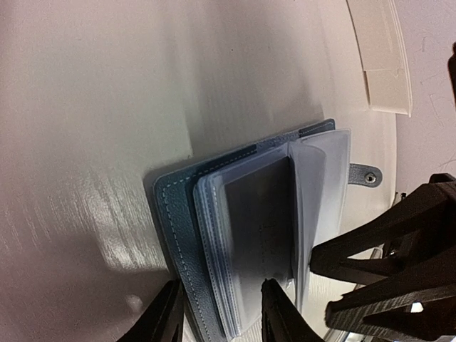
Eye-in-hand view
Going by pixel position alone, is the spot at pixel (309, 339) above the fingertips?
No.
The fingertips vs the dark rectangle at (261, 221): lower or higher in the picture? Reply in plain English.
In the picture, the fingertips appear lower than the dark rectangle at (261, 221).
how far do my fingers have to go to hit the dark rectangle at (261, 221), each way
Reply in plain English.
2.1 centimetres to the right, 1.0 centimetres up and 3.7 centimetres forward from the fingertips.
